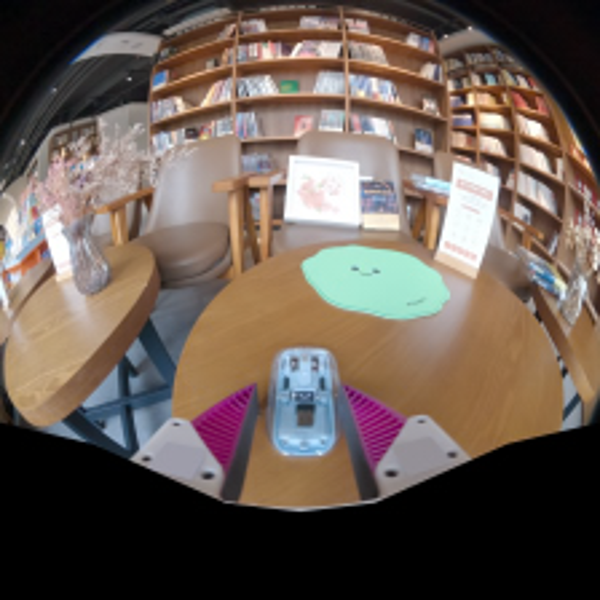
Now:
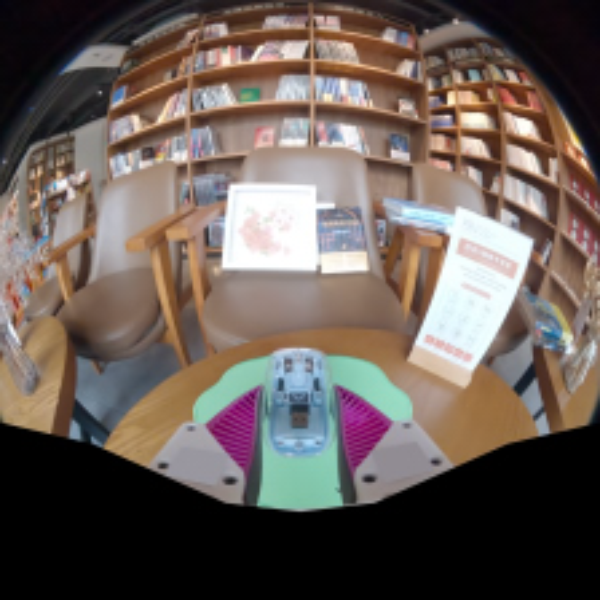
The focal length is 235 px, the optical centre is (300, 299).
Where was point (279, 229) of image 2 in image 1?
[330, 193]
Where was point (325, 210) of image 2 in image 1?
[365, 181]
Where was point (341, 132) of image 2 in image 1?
[372, 124]
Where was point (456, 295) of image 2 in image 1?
[459, 213]
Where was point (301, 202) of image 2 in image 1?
[347, 173]
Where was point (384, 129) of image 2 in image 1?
[410, 124]
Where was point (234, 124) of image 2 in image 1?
[274, 111]
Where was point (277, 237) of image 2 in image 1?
[328, 198]
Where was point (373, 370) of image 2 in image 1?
[413, 259]
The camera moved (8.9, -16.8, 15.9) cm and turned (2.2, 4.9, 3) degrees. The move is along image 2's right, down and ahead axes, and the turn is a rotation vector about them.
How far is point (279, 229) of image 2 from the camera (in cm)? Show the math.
In image 1: (330, 193)
Lens distortion: too large to triangulate
Depth ~ 71.5 cm
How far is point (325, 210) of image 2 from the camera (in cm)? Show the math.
In image 1: (365, 181)
Lens distortion: too large to triangulate
Depth ~ 72.5 cm
